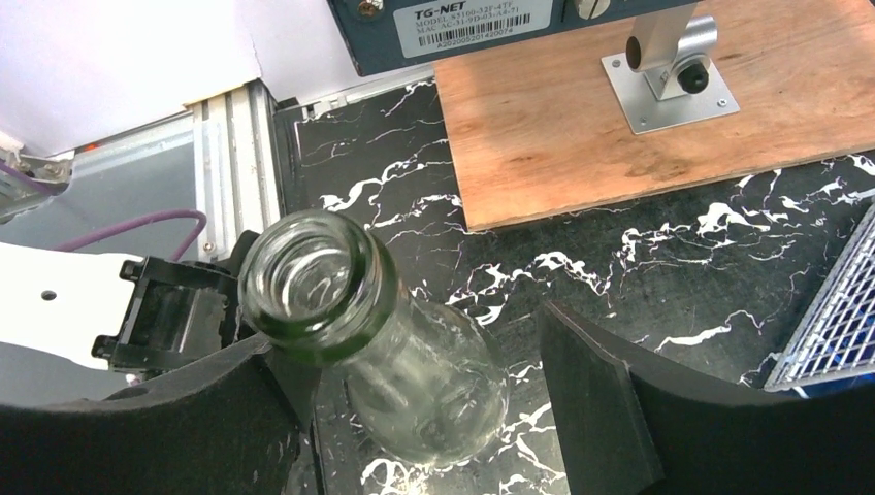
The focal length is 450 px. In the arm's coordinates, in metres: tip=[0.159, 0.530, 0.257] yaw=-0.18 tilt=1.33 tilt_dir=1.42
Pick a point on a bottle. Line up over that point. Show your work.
Bottle: pixel (335, 309)
Going straight down, the gripper lands at: (474, 404)
Gap right in the image: about -0.008 m
Gap up in the image: about -0.022 m (as if seen from straight overhead; perspective puts the point's pixel above the landing spot)
Image right, in the arm's axes = (cos(yaw), sin(yaw)) = (cos(-0.18), sin(-0.18)) = (0.984, -0.179)
Image up, in the arm's axes = (-sin(yaw), cos(yaw)) = (0.179, 0.984)
Move = gap right * image right + gap up * image up = -0.008 * (0.984, -0.179) + (-0.022) * (0.179, 0.984) = (-0.012, -0.020) m
Goal = tip + move = (0.159, 0.530) + (-0.012, -0.020) = (0.147, 0.510) m
Distance to move = sqrt((-0.012)^2 + (-0.020)^2) = 0.023 m
Lined up to begin with (within 0.02 m)? 0.023 >= 0.02, so no
